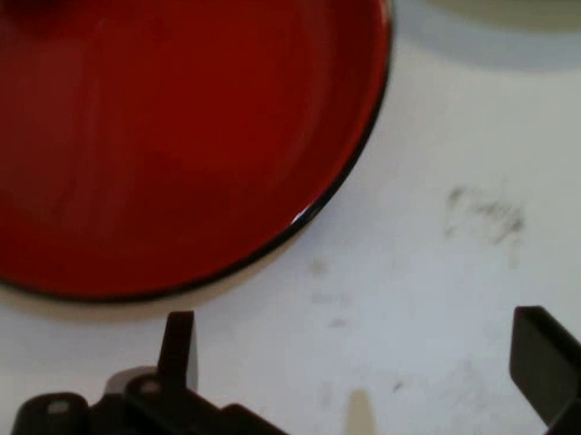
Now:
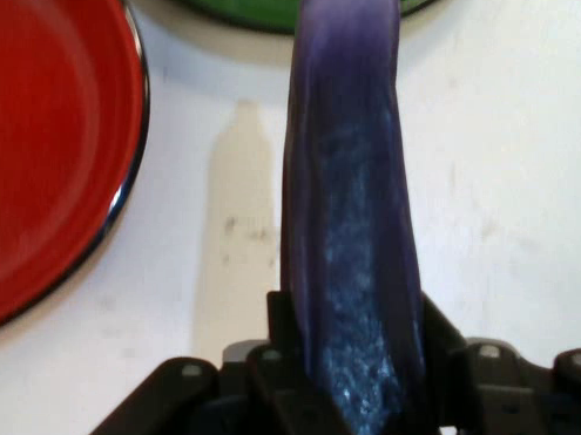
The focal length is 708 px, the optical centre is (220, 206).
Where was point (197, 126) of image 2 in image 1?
[422, 93]
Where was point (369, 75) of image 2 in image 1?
out of view
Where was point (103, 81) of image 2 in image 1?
[333, 37]
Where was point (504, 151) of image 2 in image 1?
out of view
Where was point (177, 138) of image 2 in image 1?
[400, 105]
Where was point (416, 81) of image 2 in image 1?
out of view
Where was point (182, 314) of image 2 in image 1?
[399, 287]
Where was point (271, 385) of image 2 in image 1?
on the gripper
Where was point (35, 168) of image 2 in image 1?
[253, 122]
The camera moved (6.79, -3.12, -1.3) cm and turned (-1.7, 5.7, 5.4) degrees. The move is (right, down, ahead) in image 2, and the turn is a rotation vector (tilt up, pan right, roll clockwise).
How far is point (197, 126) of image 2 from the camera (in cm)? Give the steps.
Same point in image 1: (422, 93)
Lens distortion: small
With the camera's turn undone = (422, 93) rotated by (1.7, -5.7, -5.4) degrees = (336, 59)
Disparity in x = 336 - 197 = 139 px
Pixels from centre = 336 - 220 = 116 px
Depth = (focal length × move right - pixels from centre × move ahead) / disparity = (708 × 6.79 - 116 × (-1.3)) / 139 = (4807.32 - (-150.8)) / 139 = 4958.12 / 139 = 35.7 cm
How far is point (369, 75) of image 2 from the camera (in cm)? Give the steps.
Same point in image 1: out of view, so can't triangulate
Estimated depth ≈ 16.7 cm
